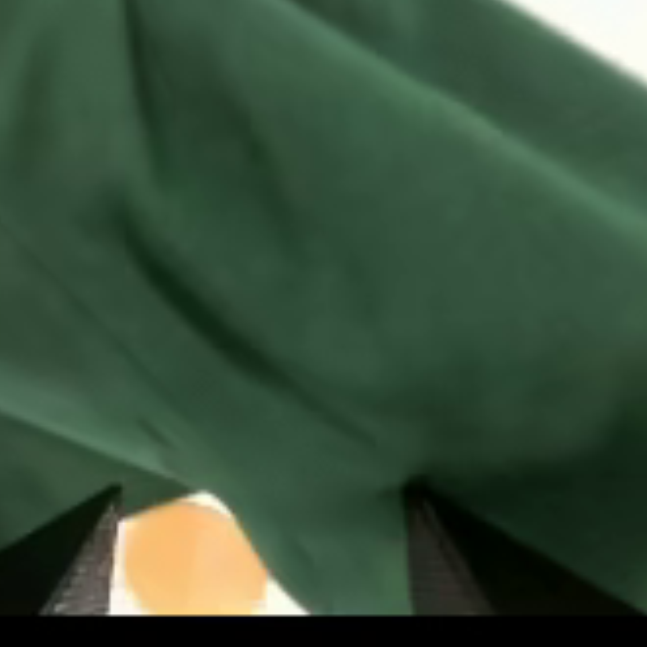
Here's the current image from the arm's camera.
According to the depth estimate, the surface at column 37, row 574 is 14.2 cm from the camera.
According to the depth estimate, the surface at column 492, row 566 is 15.3 cm from the camera.
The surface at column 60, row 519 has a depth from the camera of 16.6 cm.
